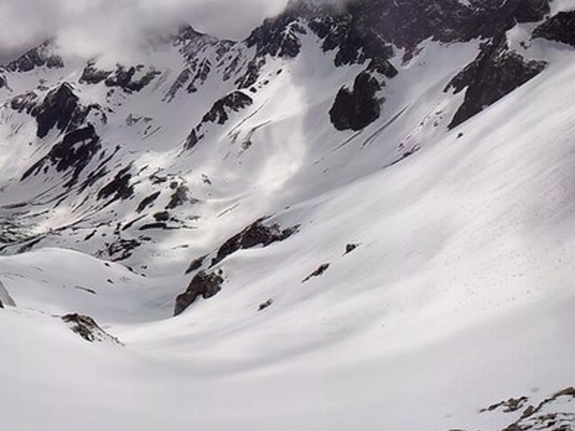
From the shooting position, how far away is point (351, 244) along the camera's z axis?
67437 millimetres

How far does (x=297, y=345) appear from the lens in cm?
4152

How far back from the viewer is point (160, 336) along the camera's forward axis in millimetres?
65267

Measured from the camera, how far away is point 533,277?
107 ft

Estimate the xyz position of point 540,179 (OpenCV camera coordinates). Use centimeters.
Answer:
(1684, -237, 5100)

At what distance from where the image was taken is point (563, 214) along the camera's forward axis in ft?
133

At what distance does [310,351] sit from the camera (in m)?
38.8

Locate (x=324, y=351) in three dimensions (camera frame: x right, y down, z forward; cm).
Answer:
(193, 636, 3747)

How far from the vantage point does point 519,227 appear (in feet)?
140

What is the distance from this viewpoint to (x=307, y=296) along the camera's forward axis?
55.9 m

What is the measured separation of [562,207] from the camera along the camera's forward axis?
42.2 metres

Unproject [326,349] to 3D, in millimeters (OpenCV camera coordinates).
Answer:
(2015, 6348, 37805)
